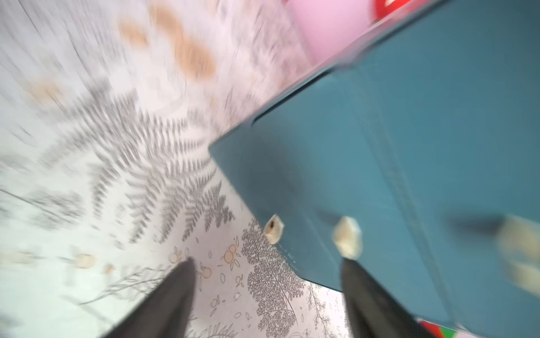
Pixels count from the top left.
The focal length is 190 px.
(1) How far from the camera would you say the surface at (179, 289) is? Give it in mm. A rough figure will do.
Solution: 80 millimeters, roughly.
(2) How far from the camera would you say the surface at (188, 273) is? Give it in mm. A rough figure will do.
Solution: 88 millimeters, roughly.
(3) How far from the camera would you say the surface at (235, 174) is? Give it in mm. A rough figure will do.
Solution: 192 millimeters, roughly.
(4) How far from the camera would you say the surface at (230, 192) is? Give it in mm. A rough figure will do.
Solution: 208 millimeters, roughly.
